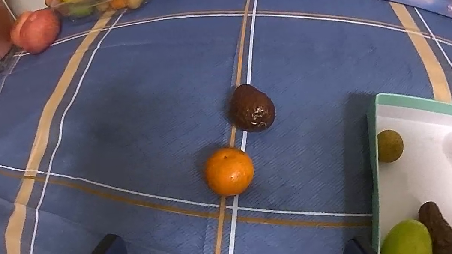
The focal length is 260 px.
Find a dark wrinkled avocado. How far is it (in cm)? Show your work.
Position in the image: (252, 113)
Edges: (229, 97), (272, 123)
Size in pixels = √((272 − 229)² + (123 − 97)²) = 50 px
True size ≈ 4.1 cm
Depth = focal length × true size ÷ size in pixels = 260 × 4.1 ÷ 50 = 21.3 cm
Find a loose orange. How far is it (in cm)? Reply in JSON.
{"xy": [229, 171], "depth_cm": 18.0}
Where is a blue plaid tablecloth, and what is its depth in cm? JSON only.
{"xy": [143, 97], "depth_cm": 24.7}
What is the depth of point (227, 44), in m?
0.26
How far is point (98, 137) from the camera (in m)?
0.24
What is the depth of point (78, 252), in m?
0.19
